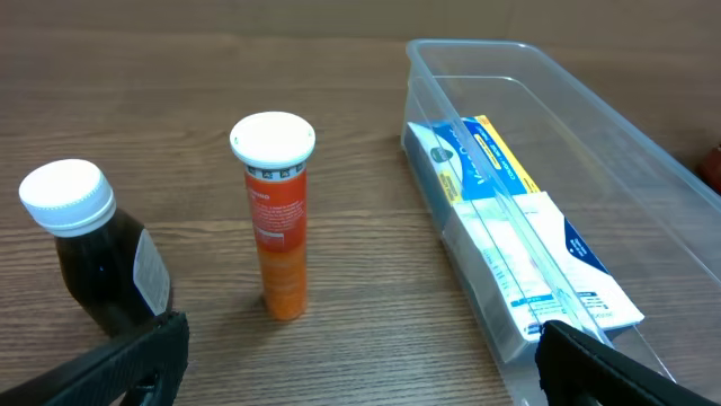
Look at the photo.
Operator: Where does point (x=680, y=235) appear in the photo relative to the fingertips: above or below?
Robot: above
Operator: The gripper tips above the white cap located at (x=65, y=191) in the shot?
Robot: no
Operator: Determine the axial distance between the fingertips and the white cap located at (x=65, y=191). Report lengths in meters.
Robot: 0.065 m
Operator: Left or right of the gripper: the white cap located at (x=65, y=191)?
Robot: left
